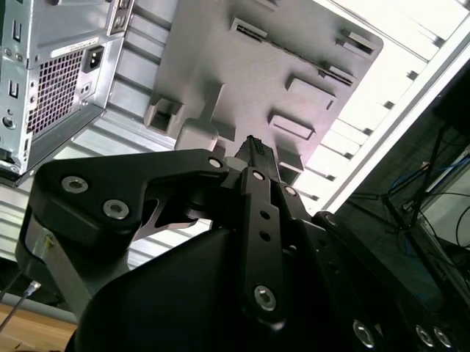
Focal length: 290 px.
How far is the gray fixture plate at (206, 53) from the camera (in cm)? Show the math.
Physical span ≈ 21.7 cm
Edges: (167, 46), (346, 101)
Span in pixels = √((346 - 167)² + (101 - 46)²) = 187 px
Distance = focal length × physical span / span in pixels = 290 × 21.7 / 187 = 33.7 cm
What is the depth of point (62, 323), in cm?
85.3
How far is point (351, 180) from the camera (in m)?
0.41
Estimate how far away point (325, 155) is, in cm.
39.2
